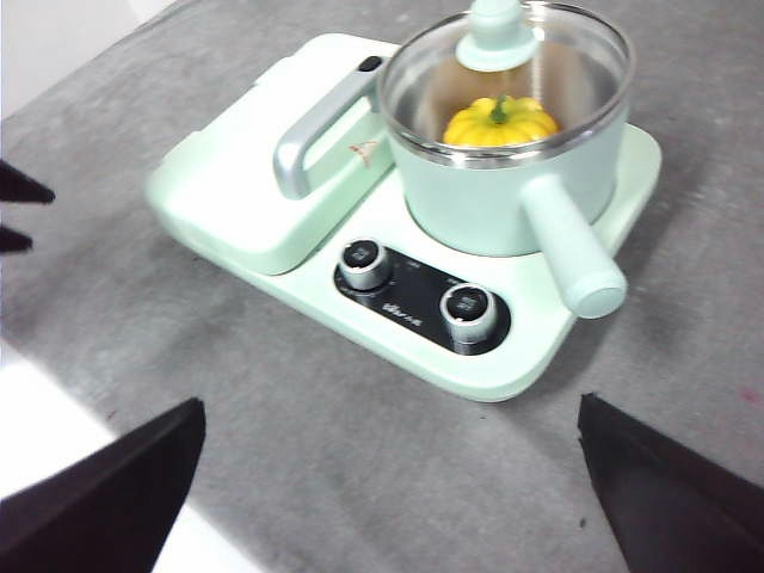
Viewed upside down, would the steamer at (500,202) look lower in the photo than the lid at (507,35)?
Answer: no
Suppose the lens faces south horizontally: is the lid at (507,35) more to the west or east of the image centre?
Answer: west
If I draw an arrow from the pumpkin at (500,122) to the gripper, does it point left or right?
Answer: left
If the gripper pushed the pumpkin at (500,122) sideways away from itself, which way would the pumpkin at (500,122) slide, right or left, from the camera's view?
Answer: right
